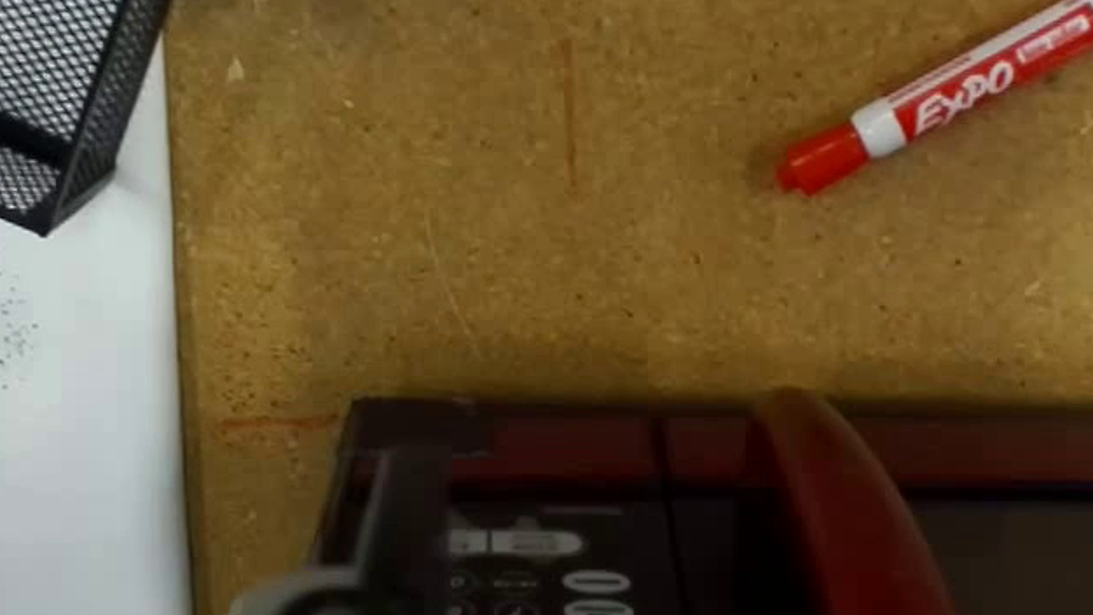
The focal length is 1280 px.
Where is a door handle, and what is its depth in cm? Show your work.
Pixel: (870, 594)
Edge pixels: (818, 605), (937, 564)
Size in pixels = √((937 - 818)² + (605 - 564)²) = 126 px
Physical size ≈ 2.7 cm
Depth = focal length · physical size / size in pixels = 1280 · 2.7 / 126 = 27.4 cm
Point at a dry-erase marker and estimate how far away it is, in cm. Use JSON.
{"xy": [966, 82], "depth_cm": 38.9}
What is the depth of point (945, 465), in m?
0.391
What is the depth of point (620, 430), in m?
0.403
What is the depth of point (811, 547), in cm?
28.4
